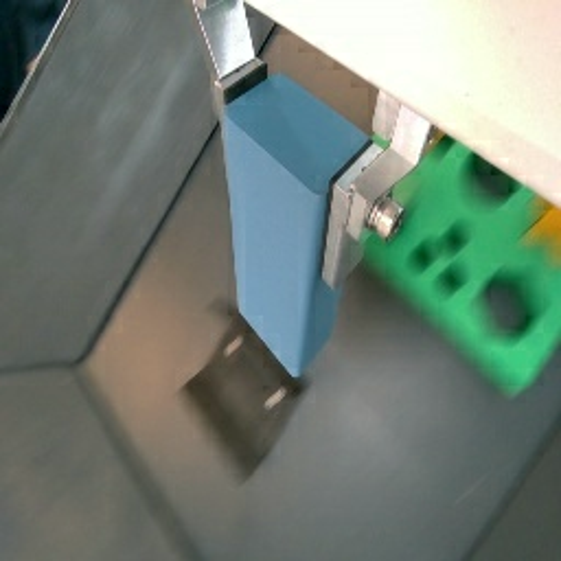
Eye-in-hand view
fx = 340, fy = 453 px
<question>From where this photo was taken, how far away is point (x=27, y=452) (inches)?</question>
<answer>about 17.9 inches</answer>
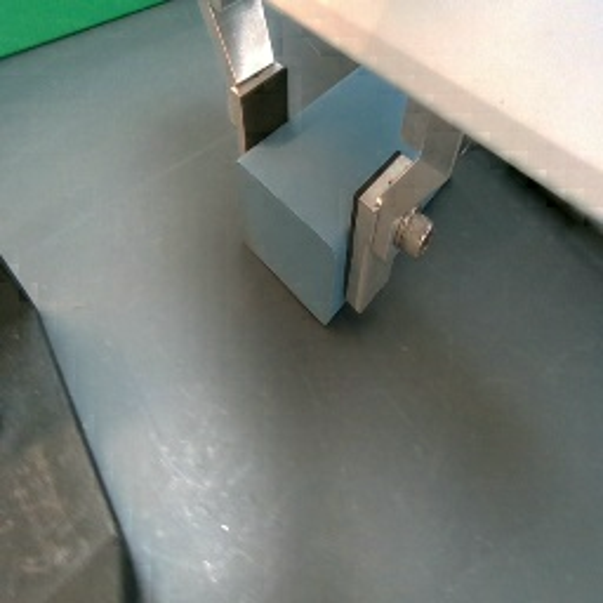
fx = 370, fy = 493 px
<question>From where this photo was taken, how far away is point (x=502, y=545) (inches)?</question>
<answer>about 4.4 inches</answer>
